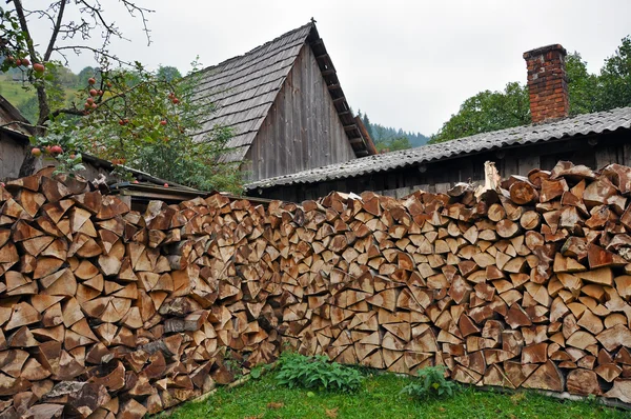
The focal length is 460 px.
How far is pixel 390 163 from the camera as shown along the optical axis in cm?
735

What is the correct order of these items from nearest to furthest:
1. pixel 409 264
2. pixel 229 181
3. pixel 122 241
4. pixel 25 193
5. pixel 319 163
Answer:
pixel 25 193
pixel 122 241
pixel 409 264
pixel 229 181
pixel 319 163

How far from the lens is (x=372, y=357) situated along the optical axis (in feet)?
16.5

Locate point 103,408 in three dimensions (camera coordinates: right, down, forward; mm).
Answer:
(-1671, 1571, 3600)

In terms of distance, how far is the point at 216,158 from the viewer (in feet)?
33.2

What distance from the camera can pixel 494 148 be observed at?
6438 millimetres

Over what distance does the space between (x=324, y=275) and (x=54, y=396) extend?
2.98 metres

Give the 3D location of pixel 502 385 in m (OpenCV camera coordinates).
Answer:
(1.72, 1.62, 4.21)

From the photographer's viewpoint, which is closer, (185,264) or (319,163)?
(185,264)

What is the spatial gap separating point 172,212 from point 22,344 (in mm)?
1716

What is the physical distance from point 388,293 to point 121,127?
3522 mm

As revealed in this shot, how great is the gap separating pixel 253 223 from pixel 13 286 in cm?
273

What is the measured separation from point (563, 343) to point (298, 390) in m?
2.52

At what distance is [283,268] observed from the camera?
5805mm

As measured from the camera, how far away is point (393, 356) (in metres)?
4.86

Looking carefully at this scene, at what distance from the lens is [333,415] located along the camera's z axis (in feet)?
13.5

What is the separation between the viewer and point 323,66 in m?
13.1

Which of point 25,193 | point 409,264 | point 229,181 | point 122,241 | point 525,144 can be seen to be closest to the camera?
point 25,193

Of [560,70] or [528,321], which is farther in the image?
[560,70]

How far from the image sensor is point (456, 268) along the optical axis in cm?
454

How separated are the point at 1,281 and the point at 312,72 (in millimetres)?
10748

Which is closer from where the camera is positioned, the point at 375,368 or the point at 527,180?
the point at 527,180

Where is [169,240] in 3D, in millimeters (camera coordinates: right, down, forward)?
(-1402, 299, 4395)
